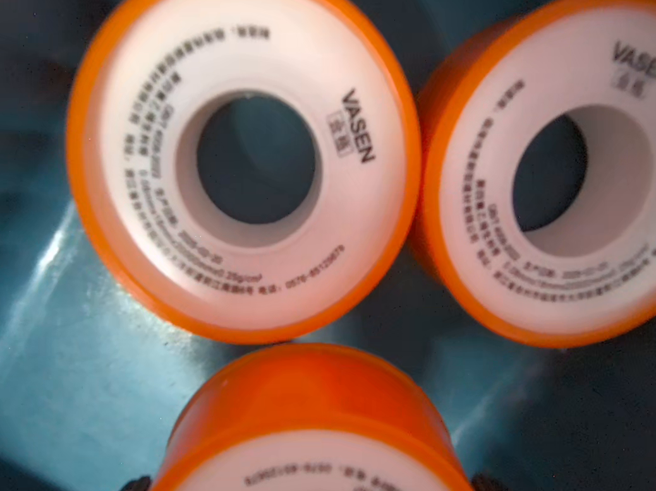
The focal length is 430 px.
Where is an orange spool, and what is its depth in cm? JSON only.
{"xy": [234, 29], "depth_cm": 7.9}
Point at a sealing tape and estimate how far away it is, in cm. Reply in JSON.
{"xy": [310, 431], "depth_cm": 6.9}
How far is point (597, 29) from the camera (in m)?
0.083
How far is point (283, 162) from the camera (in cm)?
11.1
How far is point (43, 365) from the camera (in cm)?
12.3
